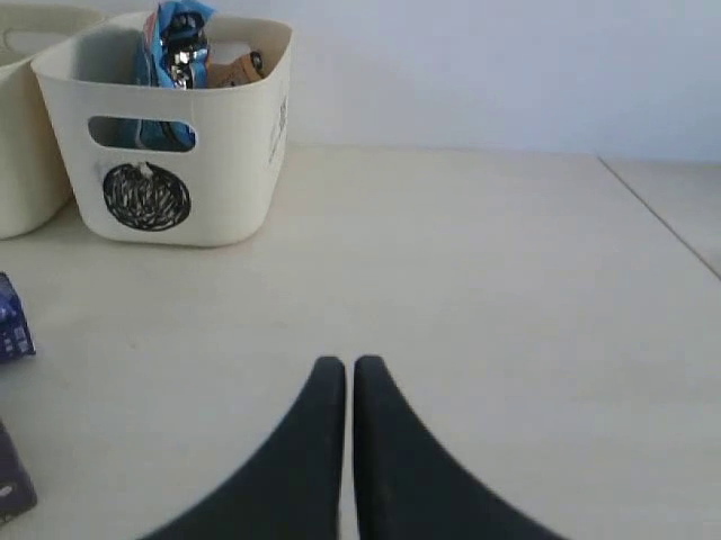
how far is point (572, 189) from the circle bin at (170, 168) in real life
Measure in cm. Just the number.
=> 42.9
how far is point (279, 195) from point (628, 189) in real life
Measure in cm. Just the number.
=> 38.7
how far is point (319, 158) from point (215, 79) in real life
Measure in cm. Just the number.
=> 14.2
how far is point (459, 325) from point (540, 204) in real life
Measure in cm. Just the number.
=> 23.1
